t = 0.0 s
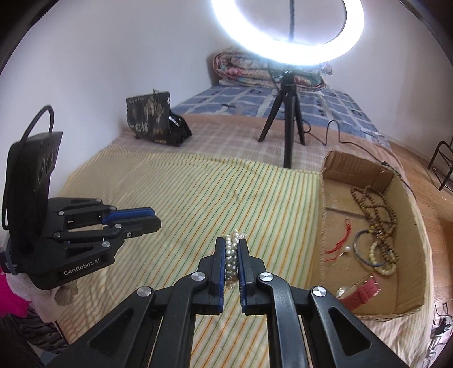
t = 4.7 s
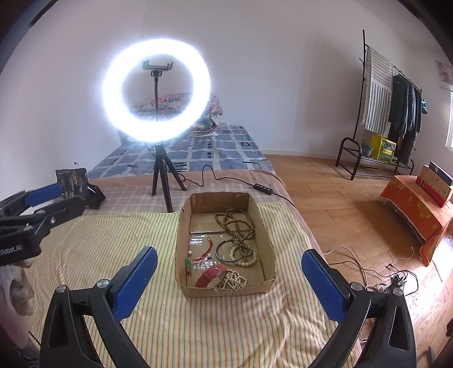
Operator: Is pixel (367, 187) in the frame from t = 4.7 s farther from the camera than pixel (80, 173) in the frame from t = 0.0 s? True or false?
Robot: true
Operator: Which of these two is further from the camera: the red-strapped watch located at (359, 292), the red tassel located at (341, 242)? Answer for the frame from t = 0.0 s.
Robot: red tassel
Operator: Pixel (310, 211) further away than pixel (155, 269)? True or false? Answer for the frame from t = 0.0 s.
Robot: true
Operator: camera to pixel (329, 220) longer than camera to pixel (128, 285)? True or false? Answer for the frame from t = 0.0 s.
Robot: true
